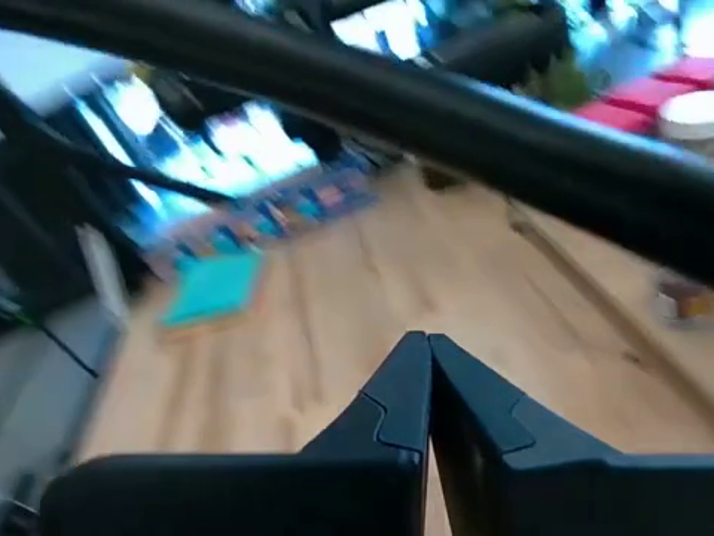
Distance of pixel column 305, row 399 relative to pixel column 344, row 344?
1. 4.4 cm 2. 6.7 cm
2
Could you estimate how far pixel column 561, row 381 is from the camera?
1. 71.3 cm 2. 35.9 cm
2
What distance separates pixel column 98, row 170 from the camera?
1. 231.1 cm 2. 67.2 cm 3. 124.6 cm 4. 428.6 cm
2
